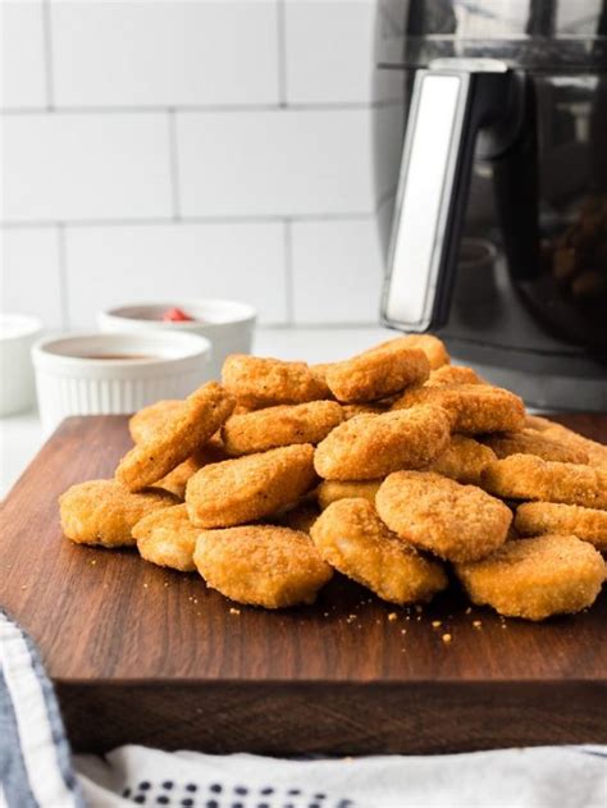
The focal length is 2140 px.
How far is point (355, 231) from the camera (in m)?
1.362
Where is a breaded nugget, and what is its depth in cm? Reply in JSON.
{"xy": [261, 565], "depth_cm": 77.3}
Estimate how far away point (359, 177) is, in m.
1.349
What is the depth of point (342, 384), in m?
0.841
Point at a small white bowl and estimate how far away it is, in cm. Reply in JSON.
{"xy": [114, 371], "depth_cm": 103.9}
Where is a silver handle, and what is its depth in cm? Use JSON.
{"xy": [436, 187], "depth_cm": 93.6}
